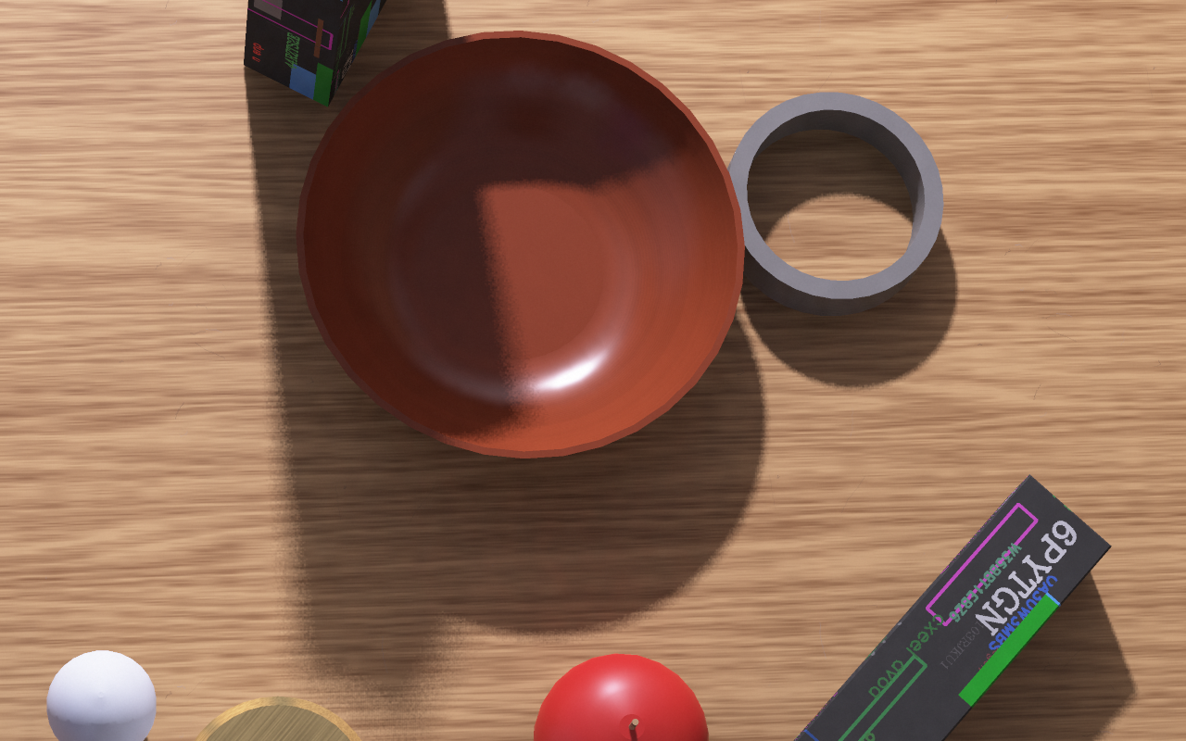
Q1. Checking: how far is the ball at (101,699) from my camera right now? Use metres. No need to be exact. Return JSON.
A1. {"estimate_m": 1.3}

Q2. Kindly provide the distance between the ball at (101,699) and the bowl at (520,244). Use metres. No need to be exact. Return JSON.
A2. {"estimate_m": 0.3}

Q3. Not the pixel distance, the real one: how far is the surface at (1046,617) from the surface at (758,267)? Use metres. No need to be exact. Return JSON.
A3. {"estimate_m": 0.2}

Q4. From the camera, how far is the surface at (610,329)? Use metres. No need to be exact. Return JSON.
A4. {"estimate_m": 1.4}

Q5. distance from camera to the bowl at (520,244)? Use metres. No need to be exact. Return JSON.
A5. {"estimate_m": 1.4}

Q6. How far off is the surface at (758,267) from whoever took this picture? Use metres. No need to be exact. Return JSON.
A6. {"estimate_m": 1.4}

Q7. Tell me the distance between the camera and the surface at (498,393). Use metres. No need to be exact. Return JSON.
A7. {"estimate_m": 1.4}

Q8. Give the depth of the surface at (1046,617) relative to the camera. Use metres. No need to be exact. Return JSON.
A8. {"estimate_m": 1.4}

